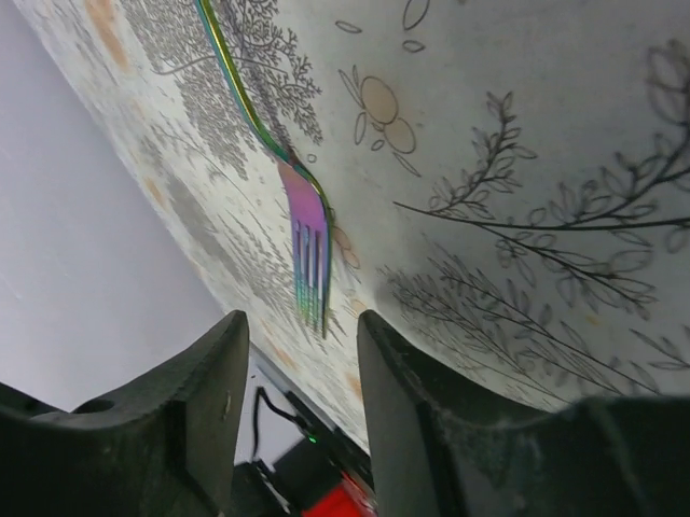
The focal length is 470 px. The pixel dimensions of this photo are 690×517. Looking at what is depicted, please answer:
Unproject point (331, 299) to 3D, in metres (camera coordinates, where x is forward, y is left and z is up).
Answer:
(0.192, 0.006, -0.017)

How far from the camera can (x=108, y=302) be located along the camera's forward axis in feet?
2.092

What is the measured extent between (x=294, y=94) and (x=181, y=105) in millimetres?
108

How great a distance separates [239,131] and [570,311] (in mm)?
120

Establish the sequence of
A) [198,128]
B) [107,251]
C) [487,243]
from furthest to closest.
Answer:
[107,251] → [198,128] → [487,243]

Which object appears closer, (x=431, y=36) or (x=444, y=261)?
(x=431, y=36)

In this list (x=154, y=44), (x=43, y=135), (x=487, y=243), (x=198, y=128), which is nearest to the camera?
(x=487, y=243)

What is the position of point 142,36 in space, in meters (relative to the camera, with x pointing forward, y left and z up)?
(0.183, 0.082, 0.091)

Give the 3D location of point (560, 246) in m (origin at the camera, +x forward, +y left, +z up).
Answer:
(0.075, -0.033, 0.002)

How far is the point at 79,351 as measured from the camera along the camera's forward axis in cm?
62.8

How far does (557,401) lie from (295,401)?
469 mm

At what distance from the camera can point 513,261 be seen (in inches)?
3.40

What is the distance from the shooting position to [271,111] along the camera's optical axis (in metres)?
0.130

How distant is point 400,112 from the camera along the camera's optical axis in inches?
3.38

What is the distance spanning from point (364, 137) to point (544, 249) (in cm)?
4.3

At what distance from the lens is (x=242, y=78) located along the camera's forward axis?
131mm

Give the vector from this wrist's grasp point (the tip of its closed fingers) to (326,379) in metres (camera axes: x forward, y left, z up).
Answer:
(0.167, 0.000, -0.062)

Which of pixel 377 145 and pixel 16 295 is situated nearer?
pixel 377 145

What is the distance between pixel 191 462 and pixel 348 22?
0.257 feet

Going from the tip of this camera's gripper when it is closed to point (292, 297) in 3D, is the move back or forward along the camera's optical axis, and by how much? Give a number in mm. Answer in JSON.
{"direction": "forward", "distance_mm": 99}

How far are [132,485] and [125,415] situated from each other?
0.015m

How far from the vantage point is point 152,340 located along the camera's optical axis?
2.222 ft

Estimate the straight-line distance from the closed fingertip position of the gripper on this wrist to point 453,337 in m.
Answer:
0.049

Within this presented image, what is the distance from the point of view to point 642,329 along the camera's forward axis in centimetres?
7.2

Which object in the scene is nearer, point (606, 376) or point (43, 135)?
point (606, 376)

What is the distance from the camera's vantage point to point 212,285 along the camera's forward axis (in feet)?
1.894

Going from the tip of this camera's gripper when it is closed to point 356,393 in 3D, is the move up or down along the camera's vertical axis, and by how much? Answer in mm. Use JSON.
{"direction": "down", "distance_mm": 57}
